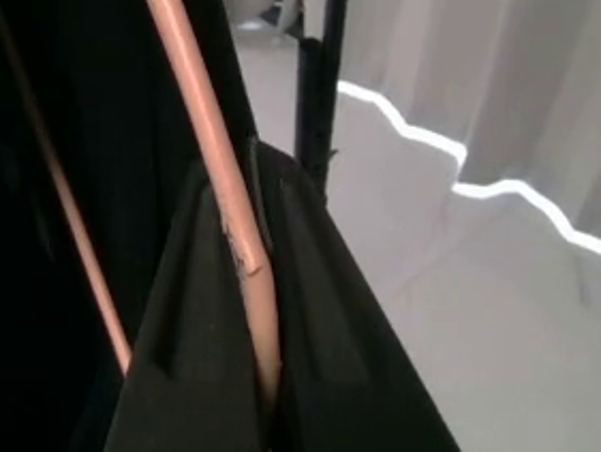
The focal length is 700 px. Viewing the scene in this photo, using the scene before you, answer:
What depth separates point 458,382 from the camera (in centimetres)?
131.4

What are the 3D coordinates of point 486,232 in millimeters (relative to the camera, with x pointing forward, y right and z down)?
(1543, 382, 10)

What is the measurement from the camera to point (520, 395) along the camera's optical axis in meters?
1.31

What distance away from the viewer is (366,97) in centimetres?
180.6

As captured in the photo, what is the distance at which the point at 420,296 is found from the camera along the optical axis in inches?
56.28

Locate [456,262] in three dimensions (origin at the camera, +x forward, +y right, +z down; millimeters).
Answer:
(1489, 309, 71)

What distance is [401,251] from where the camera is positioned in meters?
1.50

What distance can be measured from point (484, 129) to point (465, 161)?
0.09 meters

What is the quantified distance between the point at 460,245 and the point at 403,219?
12.9 centimetres

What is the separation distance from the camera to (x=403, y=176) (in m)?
1.64

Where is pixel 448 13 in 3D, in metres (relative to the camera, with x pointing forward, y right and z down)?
(1.482, 0.301, -0.443)

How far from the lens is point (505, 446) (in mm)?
1244

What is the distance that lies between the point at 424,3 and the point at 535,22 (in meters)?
0.25

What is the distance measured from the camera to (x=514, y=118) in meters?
1.52

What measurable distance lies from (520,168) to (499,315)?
362mm

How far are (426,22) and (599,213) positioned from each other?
1.710ft

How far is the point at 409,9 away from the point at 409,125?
285 mm

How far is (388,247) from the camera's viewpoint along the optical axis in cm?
150.6
